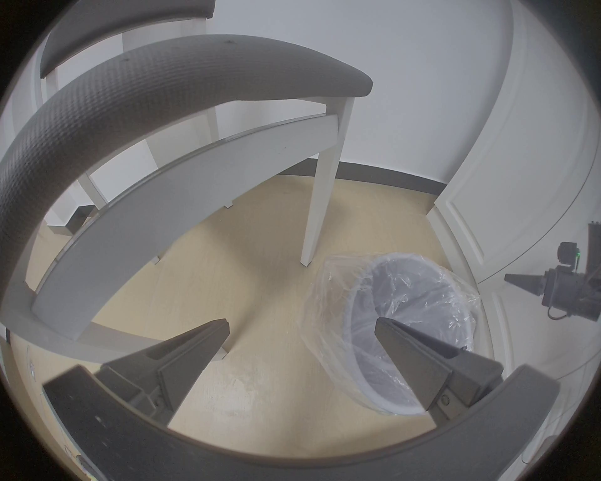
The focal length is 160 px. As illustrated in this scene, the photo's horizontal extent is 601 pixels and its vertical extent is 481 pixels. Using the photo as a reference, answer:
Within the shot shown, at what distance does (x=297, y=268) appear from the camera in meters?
0.465

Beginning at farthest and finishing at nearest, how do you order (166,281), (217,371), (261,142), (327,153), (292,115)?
(292,115)
(166,281)
(217,371)
(327,153)
(261,142)

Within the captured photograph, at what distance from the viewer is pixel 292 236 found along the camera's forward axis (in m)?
0.530

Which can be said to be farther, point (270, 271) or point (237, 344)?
point (270, 271)

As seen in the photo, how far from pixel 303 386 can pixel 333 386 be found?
0.071 meters

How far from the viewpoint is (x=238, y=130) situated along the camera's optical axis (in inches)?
21.64

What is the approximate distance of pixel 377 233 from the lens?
57.3 cm

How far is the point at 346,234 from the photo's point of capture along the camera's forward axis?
556mm

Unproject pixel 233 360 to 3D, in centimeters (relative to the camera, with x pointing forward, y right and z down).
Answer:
(31.1, -15.8, 28.1)

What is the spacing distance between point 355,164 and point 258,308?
70.5 cm

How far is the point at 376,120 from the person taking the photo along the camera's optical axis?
515 millimetres

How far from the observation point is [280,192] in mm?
654

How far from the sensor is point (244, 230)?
527mm

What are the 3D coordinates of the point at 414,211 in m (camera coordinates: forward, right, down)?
(0.681, 0.551, -0.143)

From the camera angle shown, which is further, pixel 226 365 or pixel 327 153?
pixel 226 365

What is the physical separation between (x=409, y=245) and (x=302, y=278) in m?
0.438

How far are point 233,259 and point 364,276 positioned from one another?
15.17 inches

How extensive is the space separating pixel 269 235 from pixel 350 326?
1.335 feet

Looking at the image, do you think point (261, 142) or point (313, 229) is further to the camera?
point (313, 229)

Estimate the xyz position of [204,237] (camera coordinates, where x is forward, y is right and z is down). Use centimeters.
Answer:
(49.7, -32.3, -1.1)

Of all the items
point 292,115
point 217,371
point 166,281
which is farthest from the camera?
point 292,115

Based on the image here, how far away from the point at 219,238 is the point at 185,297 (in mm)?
213

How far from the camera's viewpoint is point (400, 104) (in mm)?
445
